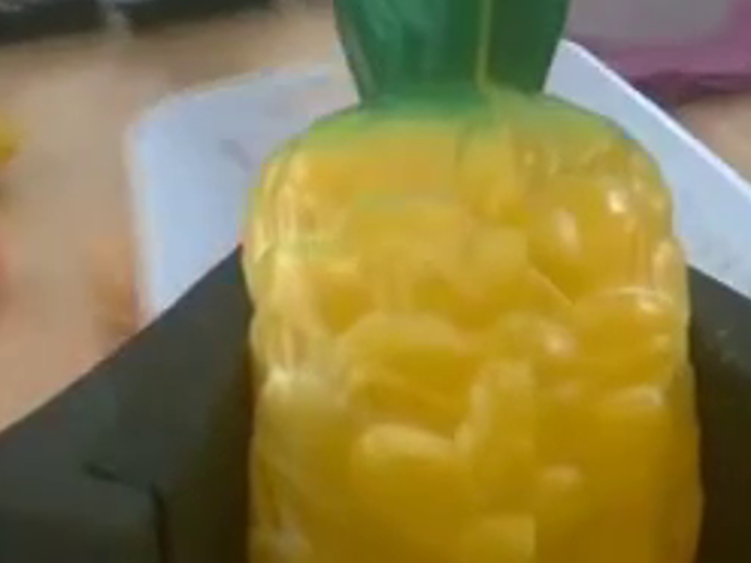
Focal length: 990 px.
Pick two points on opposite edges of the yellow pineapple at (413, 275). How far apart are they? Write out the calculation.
Physical span ≈ 4.1 cm
Edges: (246, 279), (685, 271)
Span in pixels = √((685 - 246)² + (279 - 271)²) = 439 px
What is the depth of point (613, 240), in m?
0.088
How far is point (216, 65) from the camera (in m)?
0.582
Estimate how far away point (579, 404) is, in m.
0.082
